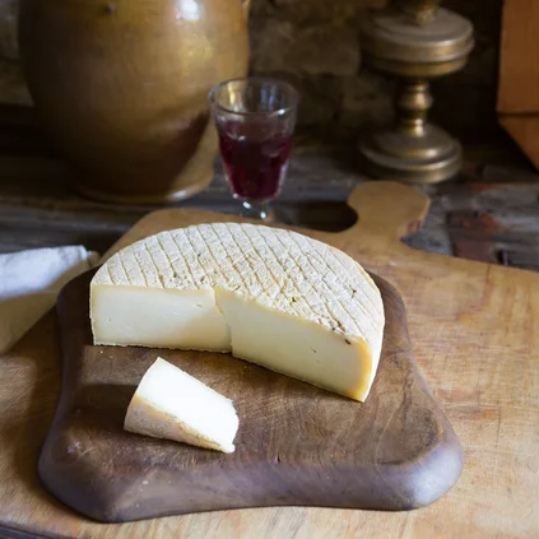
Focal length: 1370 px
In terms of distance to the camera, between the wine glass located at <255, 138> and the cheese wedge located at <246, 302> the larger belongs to the wine glass.
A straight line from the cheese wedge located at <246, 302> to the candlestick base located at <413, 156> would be 0.359 meters long.
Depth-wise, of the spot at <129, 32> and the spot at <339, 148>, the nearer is the spot at <129, 32>.
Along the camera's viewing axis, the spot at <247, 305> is 0.926 meters out.
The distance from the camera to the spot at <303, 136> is 1.336 meters.
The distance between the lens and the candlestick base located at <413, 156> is 1.234 meters.
